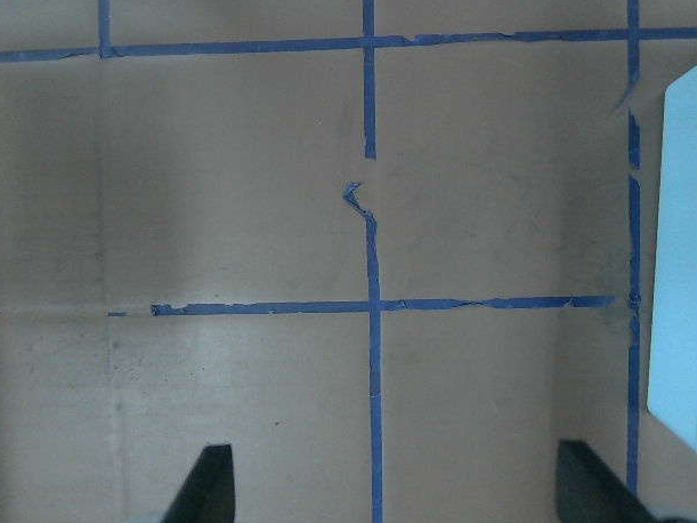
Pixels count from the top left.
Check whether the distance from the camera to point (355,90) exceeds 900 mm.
no
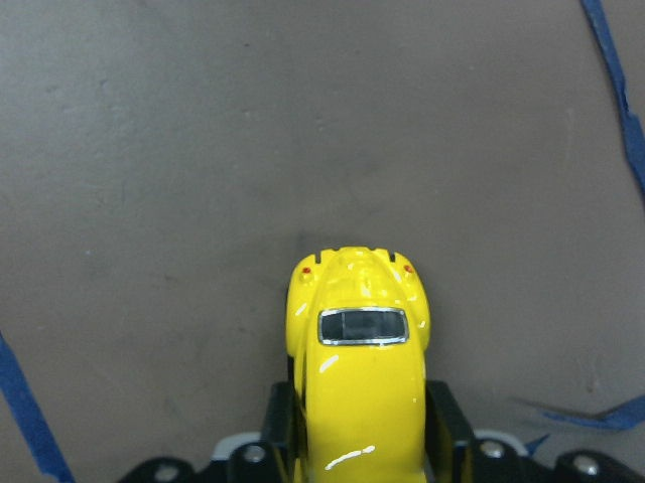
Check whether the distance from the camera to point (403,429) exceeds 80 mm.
yes
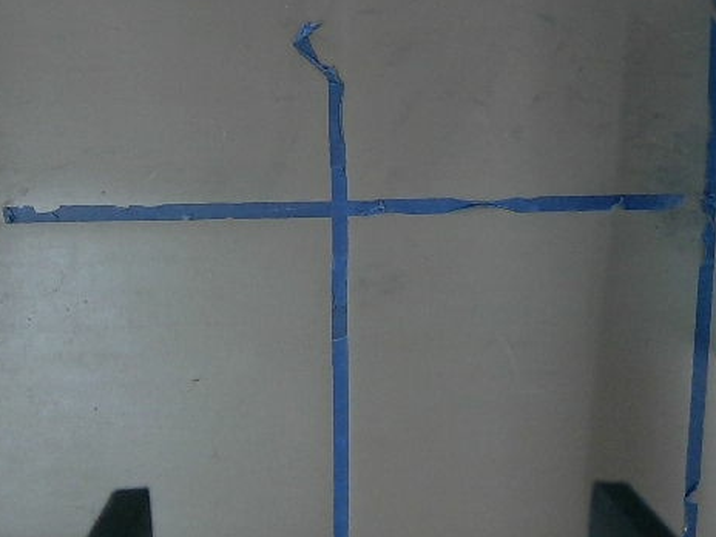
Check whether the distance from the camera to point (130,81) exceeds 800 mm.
no
